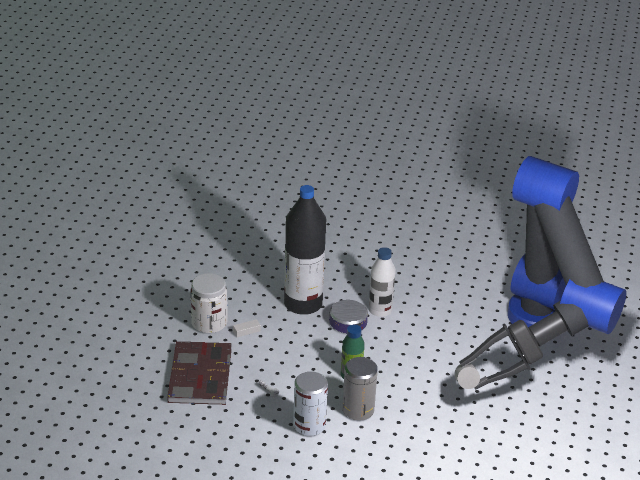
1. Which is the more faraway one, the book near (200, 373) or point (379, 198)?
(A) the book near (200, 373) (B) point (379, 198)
(B) point (379, 198)
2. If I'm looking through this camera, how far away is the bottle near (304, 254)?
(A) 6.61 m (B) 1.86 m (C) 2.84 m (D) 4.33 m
(C) 2.84 m
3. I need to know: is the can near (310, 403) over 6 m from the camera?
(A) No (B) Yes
(A) No
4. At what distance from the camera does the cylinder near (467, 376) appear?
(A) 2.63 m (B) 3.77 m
(A) 2.63 m
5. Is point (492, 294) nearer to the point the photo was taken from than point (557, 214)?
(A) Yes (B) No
(B) No
